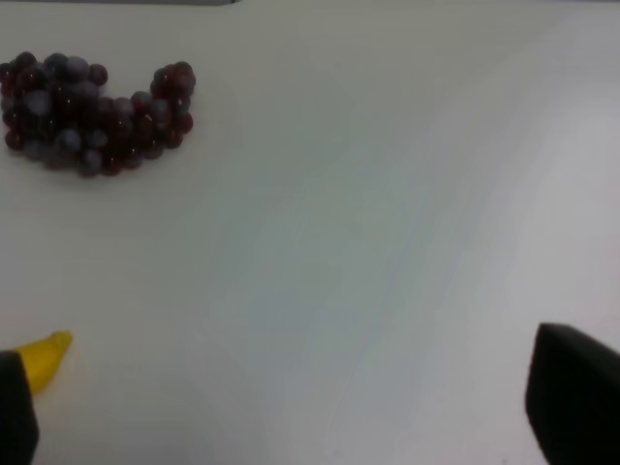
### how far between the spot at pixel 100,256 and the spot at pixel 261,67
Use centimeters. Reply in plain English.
Approximately 23.5 cm.

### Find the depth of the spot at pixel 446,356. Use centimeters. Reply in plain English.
It's roughly 38.7 cm from the lens.

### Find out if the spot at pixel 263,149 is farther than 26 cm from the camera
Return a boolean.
true

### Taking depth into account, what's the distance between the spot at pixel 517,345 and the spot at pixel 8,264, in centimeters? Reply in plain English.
~36.1 cm

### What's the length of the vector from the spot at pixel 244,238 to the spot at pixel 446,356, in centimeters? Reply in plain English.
I'd say 16.8 cm.

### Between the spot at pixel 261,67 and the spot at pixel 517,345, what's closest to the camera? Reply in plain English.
The spot at pixel 517,345 is nearer the lens.

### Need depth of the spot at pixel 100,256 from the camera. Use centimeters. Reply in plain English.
The spot at pixel 100,256 sits about 43.8 cm away.

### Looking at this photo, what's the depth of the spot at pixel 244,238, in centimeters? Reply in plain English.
Maybe 44.4 cm.

